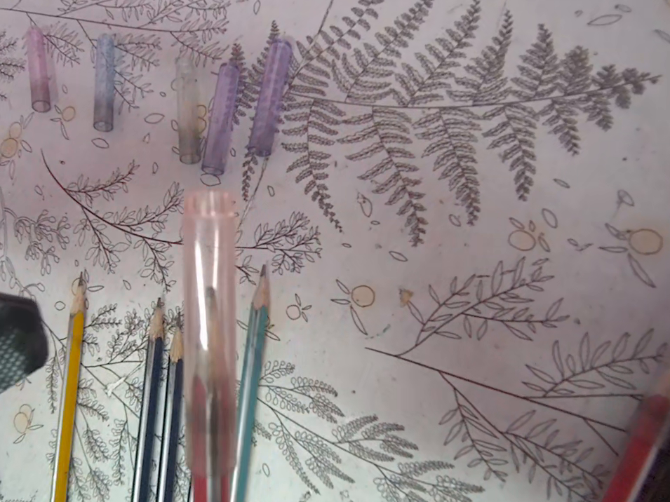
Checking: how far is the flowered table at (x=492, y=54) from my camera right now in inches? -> Its depth is about 8.1 in.
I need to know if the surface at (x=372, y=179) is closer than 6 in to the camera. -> Nope.
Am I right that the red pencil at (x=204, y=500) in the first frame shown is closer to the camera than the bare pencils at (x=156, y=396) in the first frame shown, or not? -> Yep.
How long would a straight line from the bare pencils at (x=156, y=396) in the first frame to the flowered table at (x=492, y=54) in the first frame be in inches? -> About 7.2 in, straight-line.
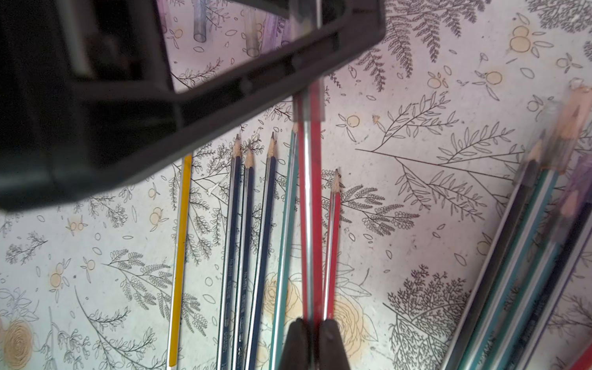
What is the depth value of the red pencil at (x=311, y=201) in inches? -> The red pencil at (x=311, y=201) sits about 3.4 in away.
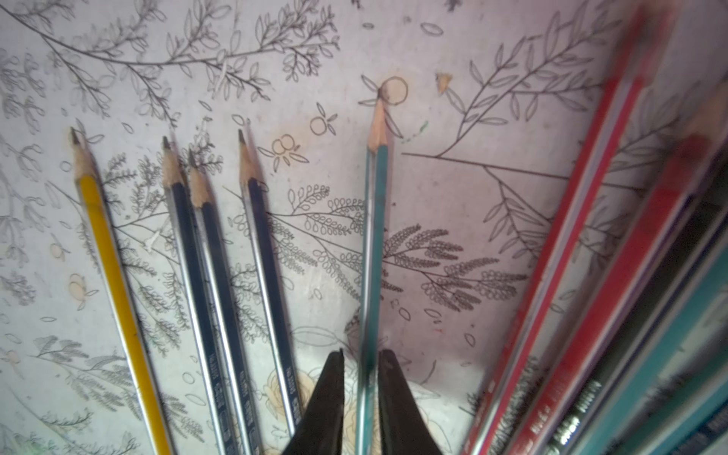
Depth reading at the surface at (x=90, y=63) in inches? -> About 4.0 in from the camera.
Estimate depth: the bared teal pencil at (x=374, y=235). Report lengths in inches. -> About 3.5 in from the camera.
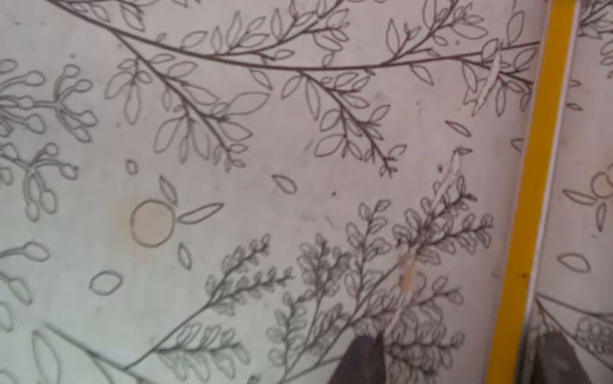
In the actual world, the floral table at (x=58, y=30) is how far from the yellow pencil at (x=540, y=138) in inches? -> Estimated: 4.2 in.
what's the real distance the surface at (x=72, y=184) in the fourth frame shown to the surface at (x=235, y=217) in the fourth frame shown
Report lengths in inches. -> I'd say 1.4 in.
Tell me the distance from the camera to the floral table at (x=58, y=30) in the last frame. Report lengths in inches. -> Somewhere near 5.0 in.
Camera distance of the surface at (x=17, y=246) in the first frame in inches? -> It's about 8.6 in away.
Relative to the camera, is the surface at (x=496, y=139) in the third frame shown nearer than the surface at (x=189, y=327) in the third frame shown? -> Yep.
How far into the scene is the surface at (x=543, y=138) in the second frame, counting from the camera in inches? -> 5.5 in or so.
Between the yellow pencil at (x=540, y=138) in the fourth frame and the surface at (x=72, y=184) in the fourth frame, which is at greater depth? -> The surface at (x=72, y=184) in the fourth frame is deeper.
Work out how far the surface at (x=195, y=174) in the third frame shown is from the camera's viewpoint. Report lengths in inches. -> I'd estimate 3.8 in.
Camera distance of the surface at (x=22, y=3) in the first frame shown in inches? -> The camera is 9.9 in from the surface at (x=22, y=3) in the first frame shown.
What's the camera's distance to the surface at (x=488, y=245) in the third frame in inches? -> I'd say 3.4 in.
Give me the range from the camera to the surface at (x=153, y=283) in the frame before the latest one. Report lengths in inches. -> About 4.6 in.
